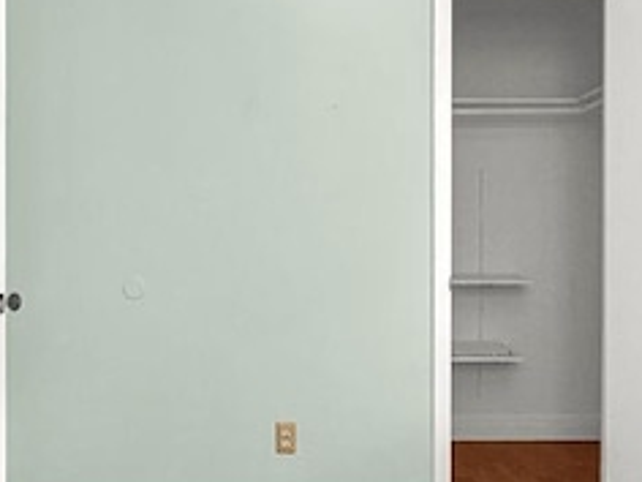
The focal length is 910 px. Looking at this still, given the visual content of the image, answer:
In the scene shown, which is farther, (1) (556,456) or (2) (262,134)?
(1) (556,456)

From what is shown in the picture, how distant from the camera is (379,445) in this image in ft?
10.9

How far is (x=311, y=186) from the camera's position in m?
3.32

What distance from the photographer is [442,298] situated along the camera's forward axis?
10.8ft

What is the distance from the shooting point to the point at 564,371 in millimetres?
4962

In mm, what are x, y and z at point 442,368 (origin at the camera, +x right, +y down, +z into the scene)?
(434, 464, 3297)

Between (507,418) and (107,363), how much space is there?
8.10ft

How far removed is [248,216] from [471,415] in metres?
2.20

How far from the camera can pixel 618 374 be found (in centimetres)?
324

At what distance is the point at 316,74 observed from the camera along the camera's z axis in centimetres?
332

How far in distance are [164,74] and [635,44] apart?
64.8 inches

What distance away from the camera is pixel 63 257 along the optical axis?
130 inches

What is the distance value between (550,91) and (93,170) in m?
2.72

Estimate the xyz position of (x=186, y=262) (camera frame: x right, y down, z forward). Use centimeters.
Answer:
(-49, 8, 332)

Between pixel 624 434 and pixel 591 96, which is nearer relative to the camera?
pixel 624 434

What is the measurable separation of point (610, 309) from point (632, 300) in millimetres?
137

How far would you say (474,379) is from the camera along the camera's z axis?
4.94 m

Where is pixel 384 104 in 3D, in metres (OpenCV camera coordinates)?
(0.23, -0.49, 3.33)

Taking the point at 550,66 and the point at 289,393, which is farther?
the point at 550,66

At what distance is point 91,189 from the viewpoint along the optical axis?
331 cm

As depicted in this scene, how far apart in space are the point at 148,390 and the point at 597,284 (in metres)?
2.73
